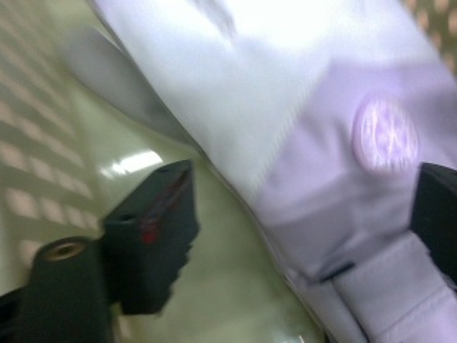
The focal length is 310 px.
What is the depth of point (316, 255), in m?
0.097
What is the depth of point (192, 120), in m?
0.098
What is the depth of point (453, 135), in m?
0.112
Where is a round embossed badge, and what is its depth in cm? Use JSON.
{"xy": [386, 137], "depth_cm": 9.5}
